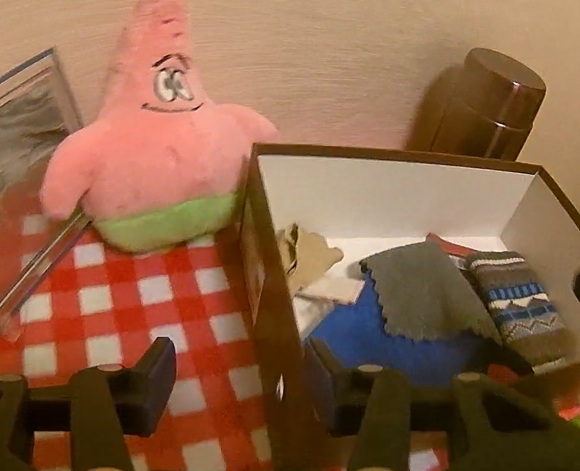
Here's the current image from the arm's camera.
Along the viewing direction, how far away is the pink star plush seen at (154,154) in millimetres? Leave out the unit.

357

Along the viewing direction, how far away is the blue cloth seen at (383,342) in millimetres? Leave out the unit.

373

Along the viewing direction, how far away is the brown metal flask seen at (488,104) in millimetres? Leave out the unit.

489

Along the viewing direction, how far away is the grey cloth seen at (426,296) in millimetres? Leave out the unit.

412

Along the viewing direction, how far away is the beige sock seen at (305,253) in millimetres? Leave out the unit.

435

